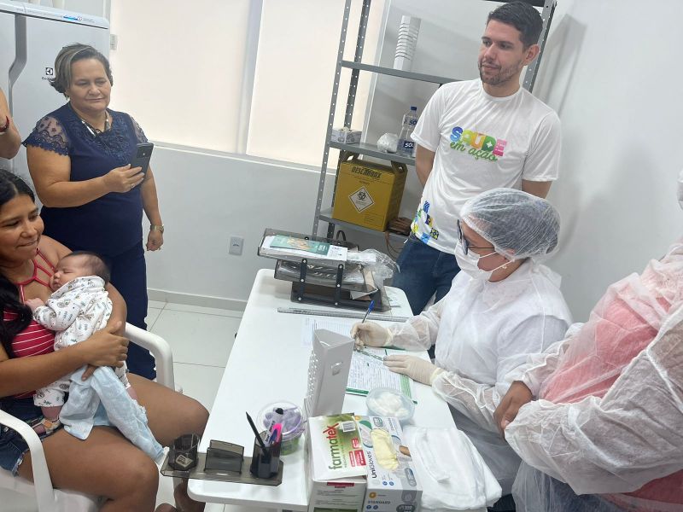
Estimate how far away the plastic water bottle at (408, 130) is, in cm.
266.2
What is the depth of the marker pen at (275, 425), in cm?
105.8
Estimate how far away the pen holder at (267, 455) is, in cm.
95.6
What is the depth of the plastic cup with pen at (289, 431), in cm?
105.4
